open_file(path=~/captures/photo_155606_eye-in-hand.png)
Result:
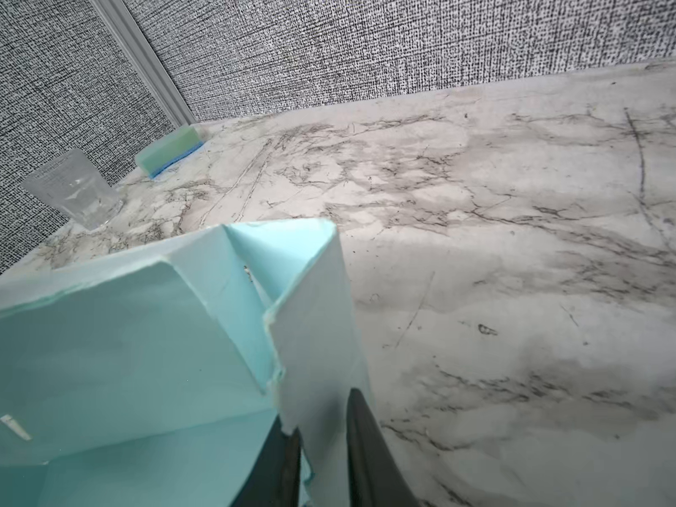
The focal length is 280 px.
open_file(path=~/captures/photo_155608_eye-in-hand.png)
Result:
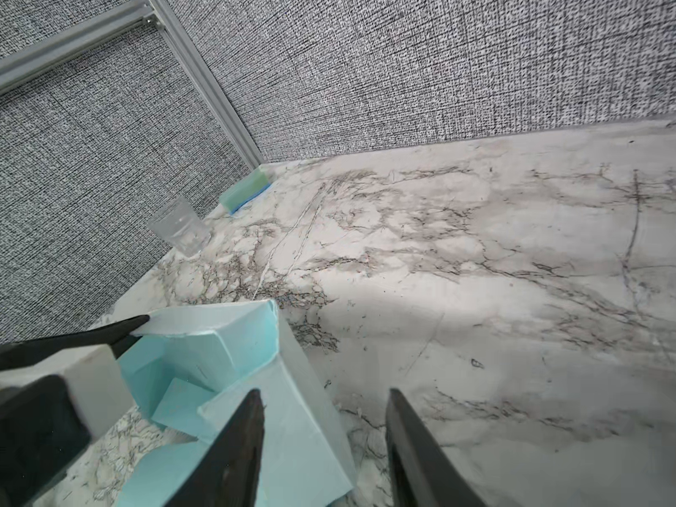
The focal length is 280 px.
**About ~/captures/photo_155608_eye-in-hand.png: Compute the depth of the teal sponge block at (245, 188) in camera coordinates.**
About 60.2 centimetres.

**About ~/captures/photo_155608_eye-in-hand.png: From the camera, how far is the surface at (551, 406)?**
About 17.2 centimetres.

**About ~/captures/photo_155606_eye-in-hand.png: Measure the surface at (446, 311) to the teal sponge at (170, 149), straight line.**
About 50.8 centimetres.

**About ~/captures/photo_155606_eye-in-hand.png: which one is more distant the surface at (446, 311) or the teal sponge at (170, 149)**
The teal sponge at (170, 149).

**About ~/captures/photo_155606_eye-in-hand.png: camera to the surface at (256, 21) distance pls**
About 43.7 centimetres.

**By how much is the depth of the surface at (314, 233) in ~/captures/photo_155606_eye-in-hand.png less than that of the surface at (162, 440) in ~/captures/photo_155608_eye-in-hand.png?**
18.2 centimetres.

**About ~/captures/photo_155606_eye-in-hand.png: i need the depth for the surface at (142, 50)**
About 56.9 centimetres.

